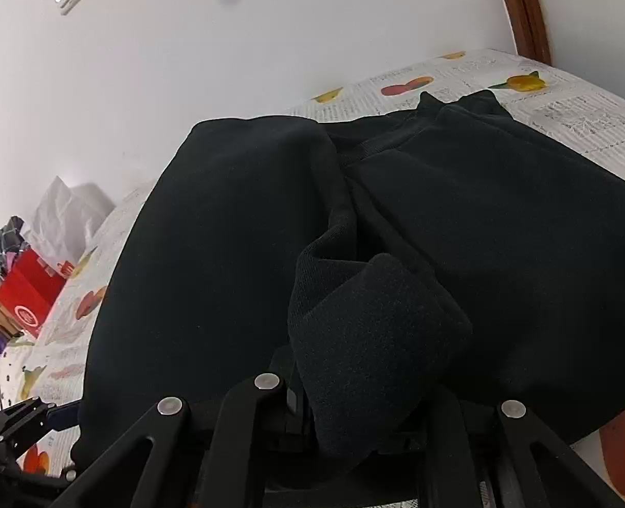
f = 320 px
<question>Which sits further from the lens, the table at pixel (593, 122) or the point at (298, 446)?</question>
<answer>The table at pixel (593, 122) lies farther out.</answer>
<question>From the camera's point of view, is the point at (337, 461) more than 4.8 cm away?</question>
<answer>Yes.</answer>
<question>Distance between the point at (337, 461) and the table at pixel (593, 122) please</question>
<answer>That's roughly 31.8 cm.</answer>
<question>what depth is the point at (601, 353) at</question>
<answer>About 8.4 cm.</answer>
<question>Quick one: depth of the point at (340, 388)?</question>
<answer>Approximately 7.3 cm.</answer>
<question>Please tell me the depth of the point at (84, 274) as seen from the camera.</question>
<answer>Close to 44.0 cm.</answer>
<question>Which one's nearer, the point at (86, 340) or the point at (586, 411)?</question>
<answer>The point at (586, 411) is closer to the camera.</answer>
